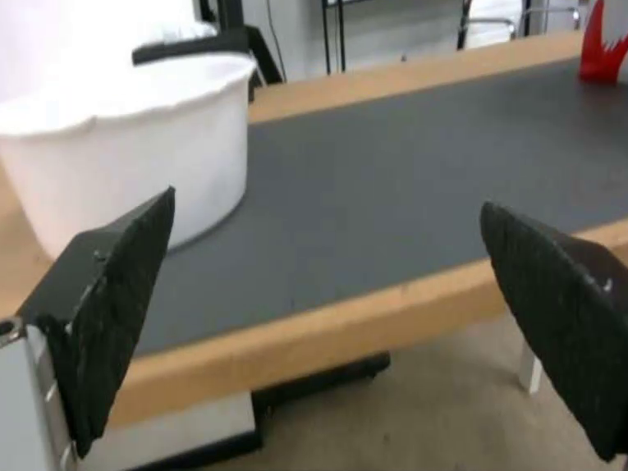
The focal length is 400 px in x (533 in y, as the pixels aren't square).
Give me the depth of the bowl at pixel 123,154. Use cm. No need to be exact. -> About 27 cm.
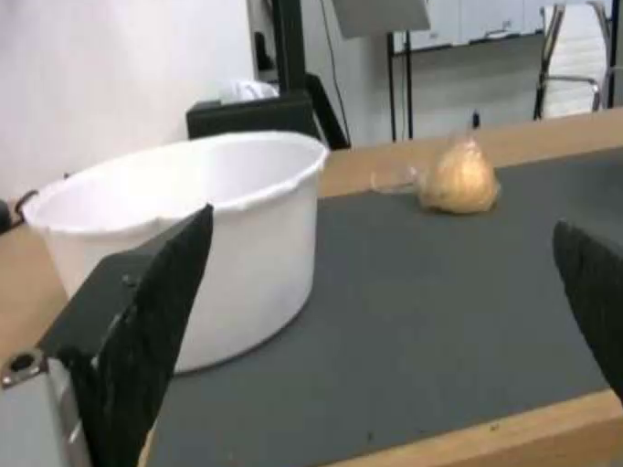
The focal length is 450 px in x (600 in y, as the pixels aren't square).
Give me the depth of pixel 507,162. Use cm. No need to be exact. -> About 66 cm.
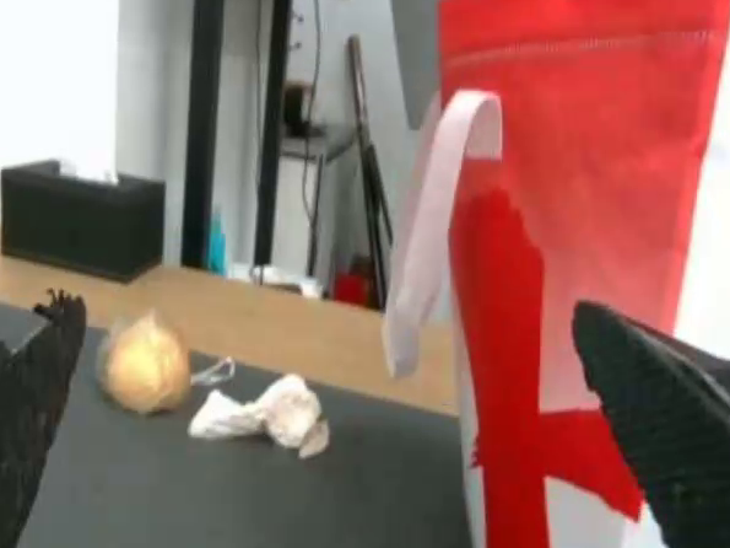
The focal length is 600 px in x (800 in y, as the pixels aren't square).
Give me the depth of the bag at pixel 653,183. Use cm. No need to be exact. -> About 24 cm.
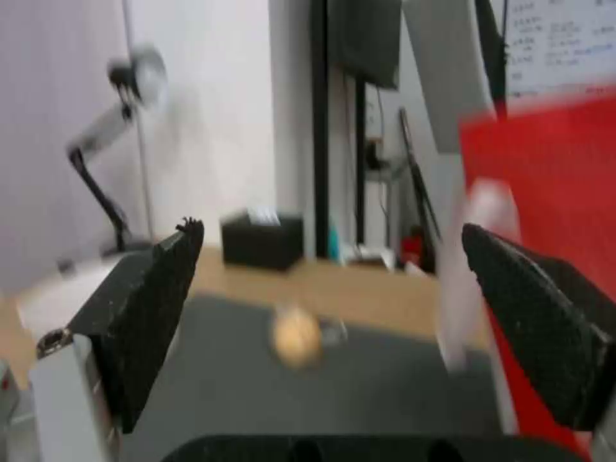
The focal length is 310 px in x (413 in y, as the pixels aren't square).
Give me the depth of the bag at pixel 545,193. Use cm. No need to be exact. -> About 18 cm.
